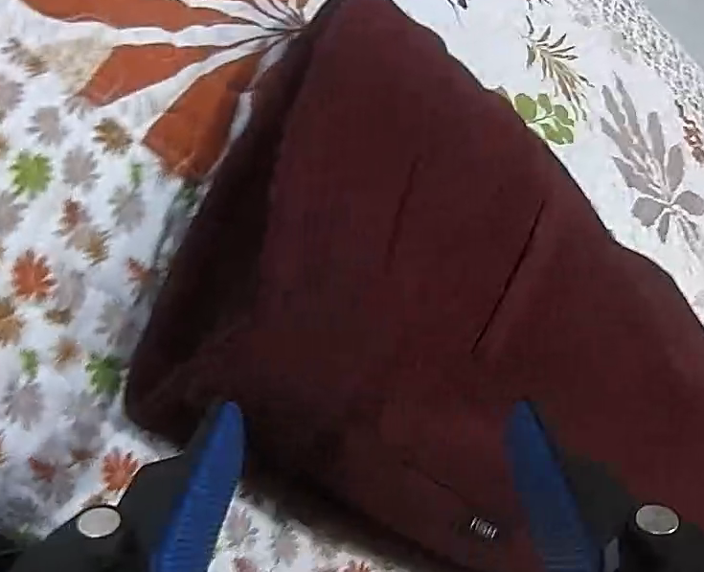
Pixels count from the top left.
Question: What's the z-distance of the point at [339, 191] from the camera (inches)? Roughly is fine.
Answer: About 7 in

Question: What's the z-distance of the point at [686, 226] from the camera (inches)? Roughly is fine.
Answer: About 18 in

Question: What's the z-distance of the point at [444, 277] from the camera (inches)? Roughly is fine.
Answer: About 8 in

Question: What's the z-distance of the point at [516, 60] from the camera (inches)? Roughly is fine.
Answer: About 15 in

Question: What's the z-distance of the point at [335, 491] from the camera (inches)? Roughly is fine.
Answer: About 7 in

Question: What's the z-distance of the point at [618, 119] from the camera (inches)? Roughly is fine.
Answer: About 18 in

